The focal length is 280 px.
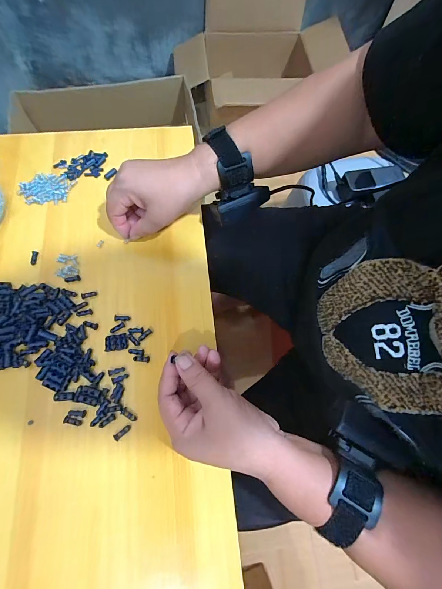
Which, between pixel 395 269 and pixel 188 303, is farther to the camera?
pixel 188 303

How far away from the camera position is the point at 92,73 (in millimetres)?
1141

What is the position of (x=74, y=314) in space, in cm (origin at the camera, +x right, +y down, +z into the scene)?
(-16.3, 2.2, 31.5)

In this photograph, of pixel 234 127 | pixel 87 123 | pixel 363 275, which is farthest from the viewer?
pixel 87 123

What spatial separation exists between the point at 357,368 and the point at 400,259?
9.6 centimetres

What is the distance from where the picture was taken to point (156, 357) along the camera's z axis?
0.302 metres

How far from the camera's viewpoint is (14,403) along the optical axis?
28.4cm

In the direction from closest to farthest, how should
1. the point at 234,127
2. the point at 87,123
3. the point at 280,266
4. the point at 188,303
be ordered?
1. the point at 234,127
2. the point at 188,303
3. the point at 280,266
4. the point at 87,123

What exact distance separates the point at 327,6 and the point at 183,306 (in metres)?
1.300

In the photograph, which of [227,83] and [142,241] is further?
[227,83]

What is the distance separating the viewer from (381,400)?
0.223m

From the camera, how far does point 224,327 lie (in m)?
0.465

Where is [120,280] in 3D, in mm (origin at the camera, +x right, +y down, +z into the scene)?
(-118, -16, 335)

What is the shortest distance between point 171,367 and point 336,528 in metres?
0.178

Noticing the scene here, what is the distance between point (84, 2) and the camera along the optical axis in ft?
3.099

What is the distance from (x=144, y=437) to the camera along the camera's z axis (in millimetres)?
278

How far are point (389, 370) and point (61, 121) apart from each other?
39.57 inches

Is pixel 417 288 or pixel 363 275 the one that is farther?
pixel 363 275

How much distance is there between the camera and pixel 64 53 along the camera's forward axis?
3.453ft

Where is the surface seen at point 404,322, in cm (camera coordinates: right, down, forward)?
(14.5, 2.2, 22.5)

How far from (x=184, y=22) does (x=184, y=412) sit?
1.341 m

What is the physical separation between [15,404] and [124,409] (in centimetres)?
10.9

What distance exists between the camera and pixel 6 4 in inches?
35.26
